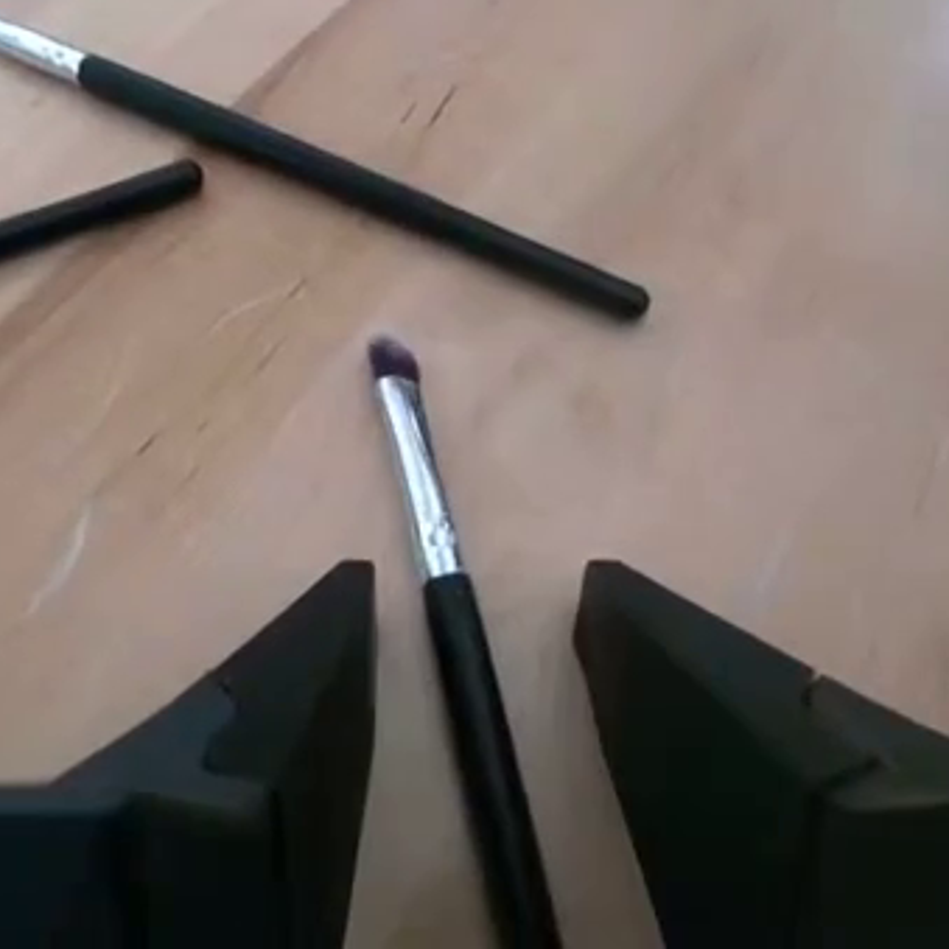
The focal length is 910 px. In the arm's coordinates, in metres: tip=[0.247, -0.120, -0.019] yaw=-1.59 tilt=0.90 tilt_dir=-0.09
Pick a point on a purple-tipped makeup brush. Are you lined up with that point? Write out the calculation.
Purple-tipped makeup brush: at (435, 547)
Spot straight below the gripper: (488, 611)
Gap right in the picture ≈ -0.007 m
Gap up in the picture ≈ 0.008 m
Picture right, in the arm's axes = (cos(yaw), sin(yaw)) = (cos(-1.59), sin(-1.59)) = (-0.019, -1.000)
Picture up, in the arm's axes = (-sin(yaw), cos(yaw)) = (1.000, -0.019)
Move = gap right × picture right + gap up × picture up = -0.007 × (-0.019, -1.000) + 0.008 × (1.000, -0.019) = (0.008, 0.007) m
New position = tip + move = (0.247, -0.120) + (0.008, 0.007) = (0.255, -0.113) m
Distance to move = √(0.008² + 0.007²) = 0.011 m
Lined up (within 0.02 m)? 0.011 < 0.02, so yes
